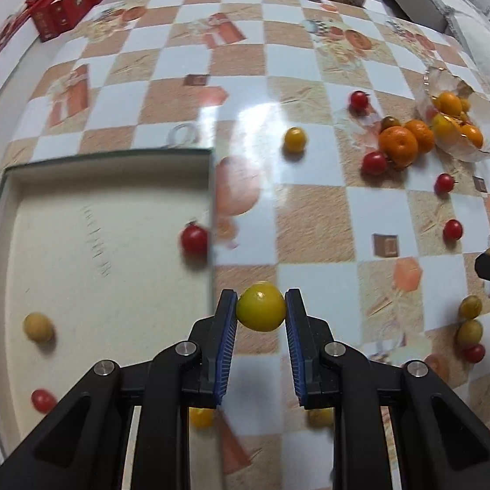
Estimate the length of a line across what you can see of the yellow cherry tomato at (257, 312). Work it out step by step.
Real size ≈ 2.2 cm
Endpoints: (245, 327), (278, 290)
Size in pixels = √((278 - 245)² + (327 - 290)²) = 50 px
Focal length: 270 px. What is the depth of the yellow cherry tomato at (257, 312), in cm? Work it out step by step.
Distance from the camera = focal length · real size / size in pixels = 270 · 2.2 / 50 = 11.9 cm
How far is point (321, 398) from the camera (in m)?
0.060
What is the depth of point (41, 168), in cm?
17.3
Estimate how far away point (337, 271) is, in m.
0.200
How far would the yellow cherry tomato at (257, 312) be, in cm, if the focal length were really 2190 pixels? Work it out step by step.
Distance from the camera = focal length · real size / size in pixels = 2190 · 2.2 / 50 = 96.4 cm
